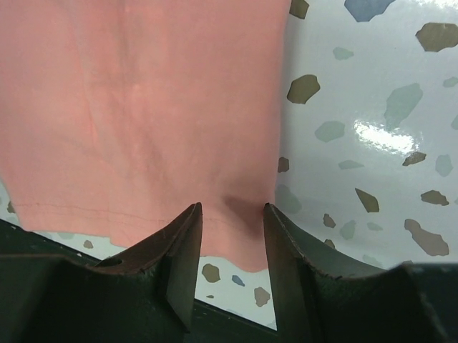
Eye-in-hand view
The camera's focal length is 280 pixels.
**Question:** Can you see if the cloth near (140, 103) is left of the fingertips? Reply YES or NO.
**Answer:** YES.

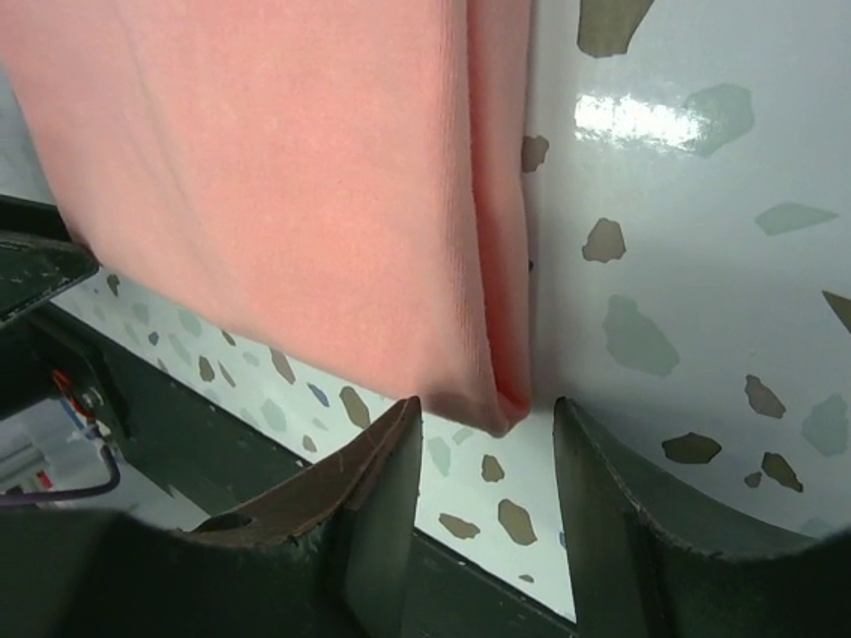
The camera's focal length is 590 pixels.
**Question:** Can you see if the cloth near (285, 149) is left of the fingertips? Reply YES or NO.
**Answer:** YES.

